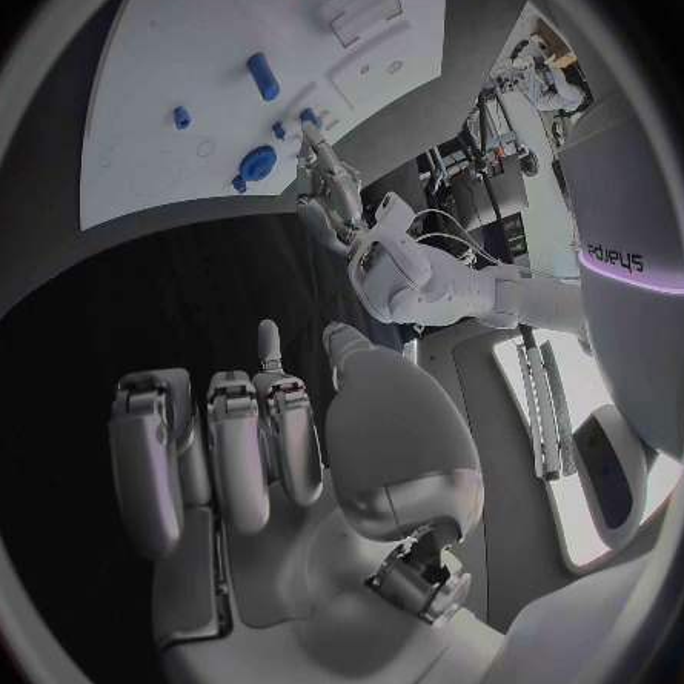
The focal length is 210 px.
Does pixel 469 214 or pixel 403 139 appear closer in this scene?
pixel 403 139

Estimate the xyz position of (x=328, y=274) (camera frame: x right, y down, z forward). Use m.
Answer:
(-0.085, -0.347, 1.289)

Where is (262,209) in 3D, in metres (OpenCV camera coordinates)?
(-0.186, -0.255, 0.431)

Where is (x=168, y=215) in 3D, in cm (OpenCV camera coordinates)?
(-25.3, -15.4, 21.6)

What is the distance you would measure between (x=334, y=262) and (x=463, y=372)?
1.673 m

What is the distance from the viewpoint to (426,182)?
1530mm

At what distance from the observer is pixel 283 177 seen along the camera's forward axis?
34.9 centimetres

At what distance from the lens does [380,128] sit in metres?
0.356

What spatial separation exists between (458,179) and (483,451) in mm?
1676

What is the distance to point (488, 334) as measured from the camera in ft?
7.407

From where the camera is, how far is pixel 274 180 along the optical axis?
1.116 feet

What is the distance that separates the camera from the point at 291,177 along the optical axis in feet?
1.208

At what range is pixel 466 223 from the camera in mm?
1322

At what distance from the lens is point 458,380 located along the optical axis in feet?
6.551

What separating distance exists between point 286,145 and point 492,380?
224.4 cm

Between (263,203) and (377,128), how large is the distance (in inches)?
11.19

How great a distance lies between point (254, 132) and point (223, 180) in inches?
3.23

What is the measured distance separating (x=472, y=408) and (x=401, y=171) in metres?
1.679

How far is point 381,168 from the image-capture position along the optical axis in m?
0.614
